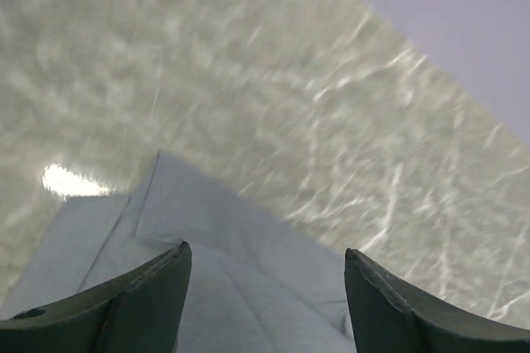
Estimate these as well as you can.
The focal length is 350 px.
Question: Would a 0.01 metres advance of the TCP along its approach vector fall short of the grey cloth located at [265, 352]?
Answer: Yep.

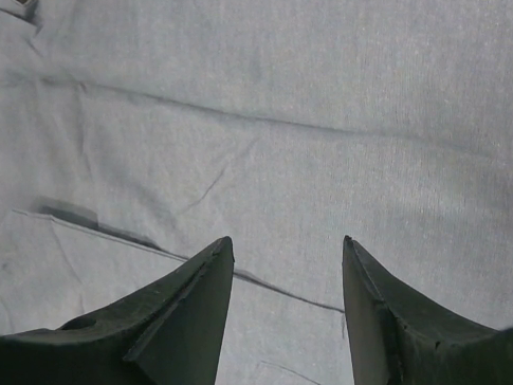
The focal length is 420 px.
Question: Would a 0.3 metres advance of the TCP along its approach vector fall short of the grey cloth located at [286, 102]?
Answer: Nope.

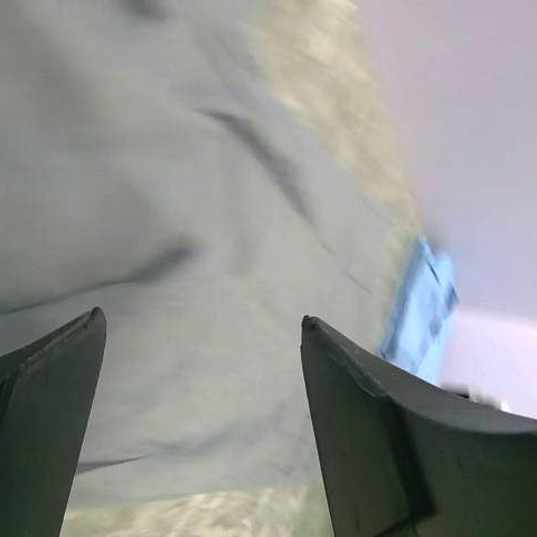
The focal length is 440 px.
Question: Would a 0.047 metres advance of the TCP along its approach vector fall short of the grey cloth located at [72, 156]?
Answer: Yep.

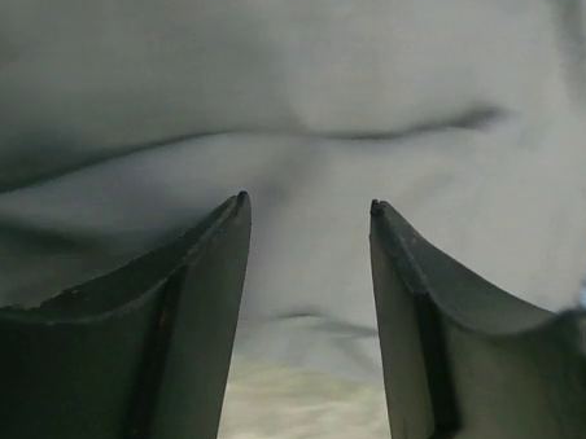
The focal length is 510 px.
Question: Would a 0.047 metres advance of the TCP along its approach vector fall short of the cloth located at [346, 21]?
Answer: Yep.

